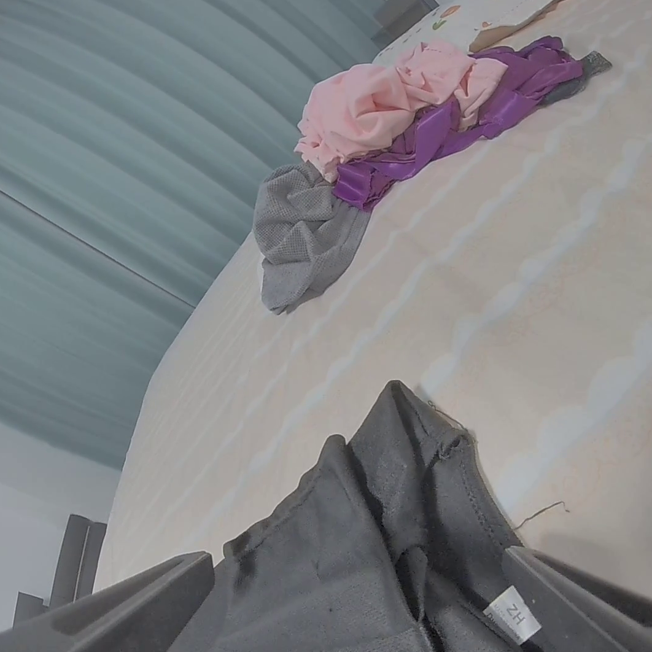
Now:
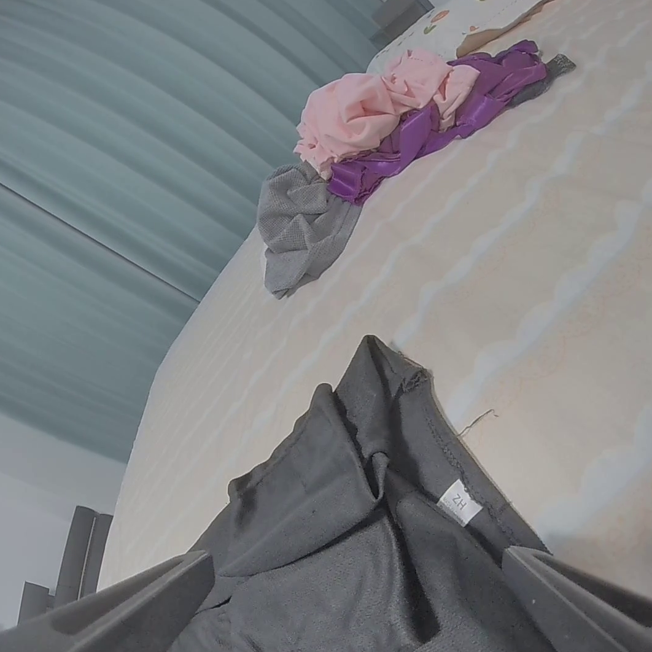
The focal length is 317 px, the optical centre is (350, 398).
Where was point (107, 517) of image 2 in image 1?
[101, 528]
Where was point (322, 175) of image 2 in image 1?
[327, 177]
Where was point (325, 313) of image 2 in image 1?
[333, 339]
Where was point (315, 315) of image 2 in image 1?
[320, 340]
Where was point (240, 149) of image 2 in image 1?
[237, 150]
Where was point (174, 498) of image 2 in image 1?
[165, 532]
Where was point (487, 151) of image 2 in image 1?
[521, 155]
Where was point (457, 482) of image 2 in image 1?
[513, 590]
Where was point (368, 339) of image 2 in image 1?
[393, 386]
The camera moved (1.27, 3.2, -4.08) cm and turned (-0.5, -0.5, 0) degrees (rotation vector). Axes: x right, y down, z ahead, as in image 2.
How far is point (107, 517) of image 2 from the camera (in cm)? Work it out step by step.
Match in image 1: (101, 528)
Lens distortion: too large to triangulate
Depth by eye ~ 193.8 cm
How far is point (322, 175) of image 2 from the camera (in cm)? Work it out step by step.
Match in image 1: (327, 177)
Lens distortion: too large to triangulate
Depth by eye ~ 37.7 cm
